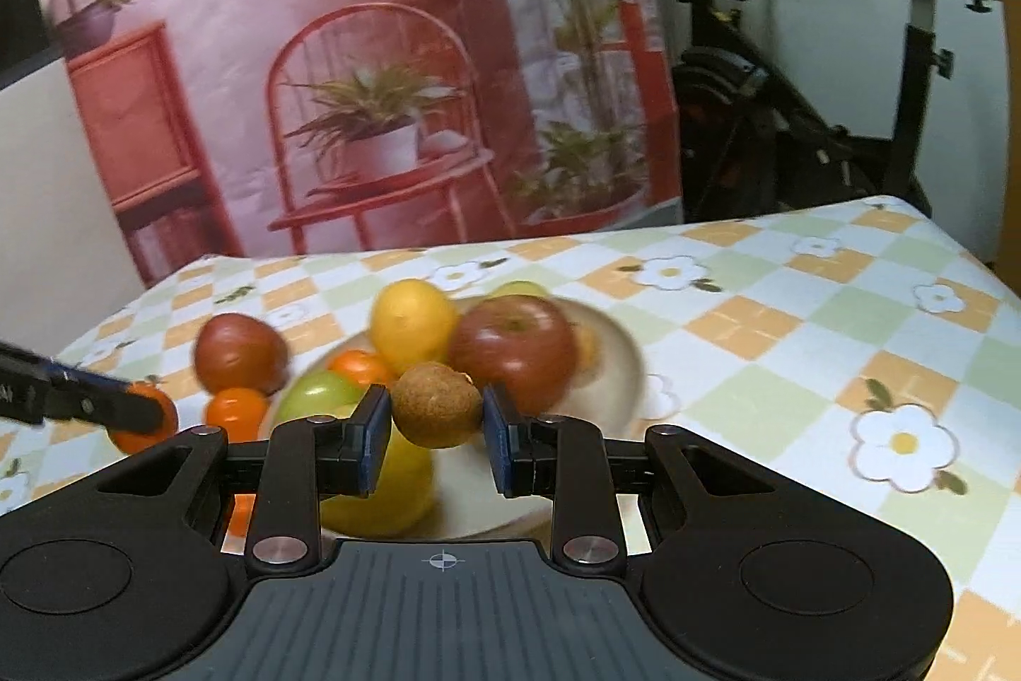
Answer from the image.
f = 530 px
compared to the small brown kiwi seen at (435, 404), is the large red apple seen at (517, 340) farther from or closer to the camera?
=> farther
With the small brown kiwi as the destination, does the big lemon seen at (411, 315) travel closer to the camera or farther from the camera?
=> closer
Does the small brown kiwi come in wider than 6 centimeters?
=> no
